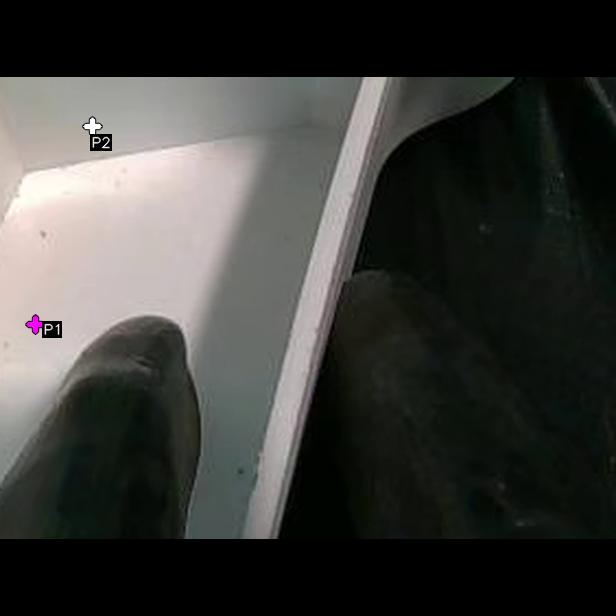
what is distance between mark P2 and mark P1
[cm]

3.3 centimetres.

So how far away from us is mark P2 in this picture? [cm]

13.7 centimetres.

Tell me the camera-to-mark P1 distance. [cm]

13.0 centimetres.

